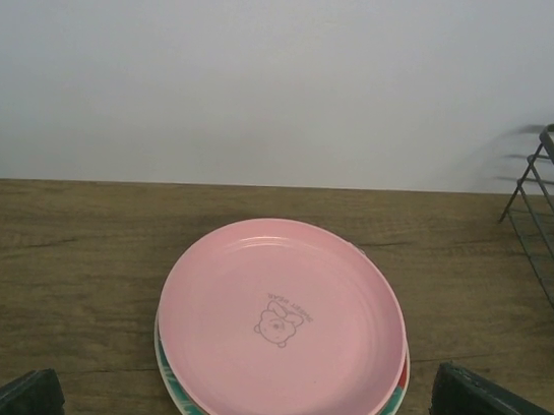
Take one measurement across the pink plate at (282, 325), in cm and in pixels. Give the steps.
Real span ≈ 19.5 cm
Opposite edges: (174, 267), (390, 395)
Span in the image = √((390 − 174)² + (395 − 267)²) = 251 px
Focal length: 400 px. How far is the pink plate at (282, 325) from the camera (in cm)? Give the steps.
Distance from the camera = focal length × real span ÷ span in the image = 400 × 19.5 ÷ 251 = 31.1 cm
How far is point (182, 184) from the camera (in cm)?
47.7
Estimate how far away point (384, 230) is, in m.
0.458
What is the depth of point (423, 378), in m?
0.349
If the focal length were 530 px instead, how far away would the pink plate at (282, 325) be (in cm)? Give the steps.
Distance from the camera = focal length × real span ÷ span in the image = 530 × 19.5 ÷ 251 = 41.2 cm
